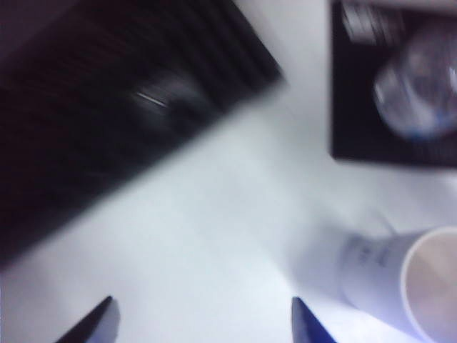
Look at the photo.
Are my fingertips within 10 cm of the white cup near (x=400, y=278)? no
